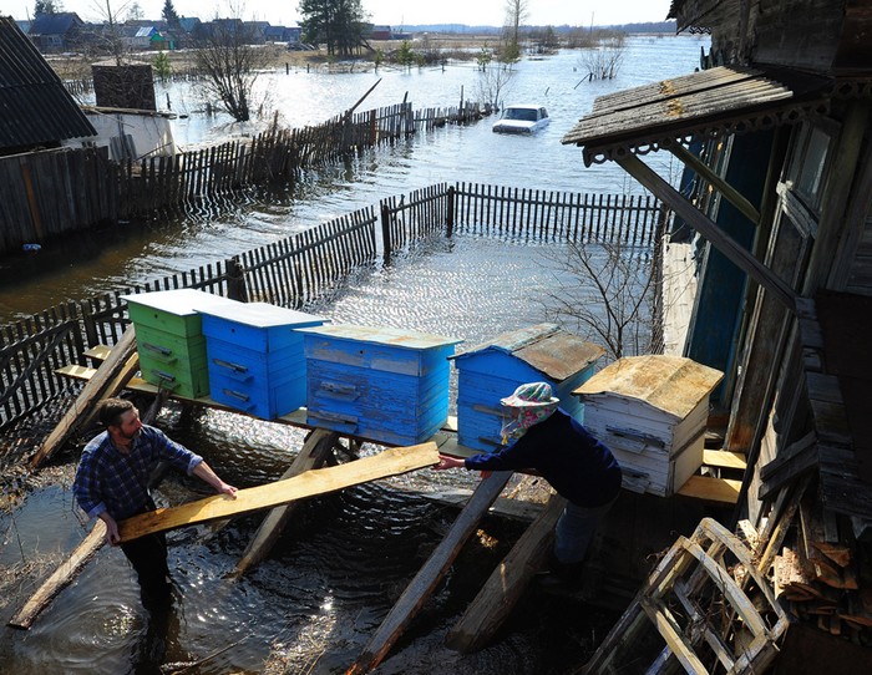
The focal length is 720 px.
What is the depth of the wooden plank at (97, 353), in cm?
864.1
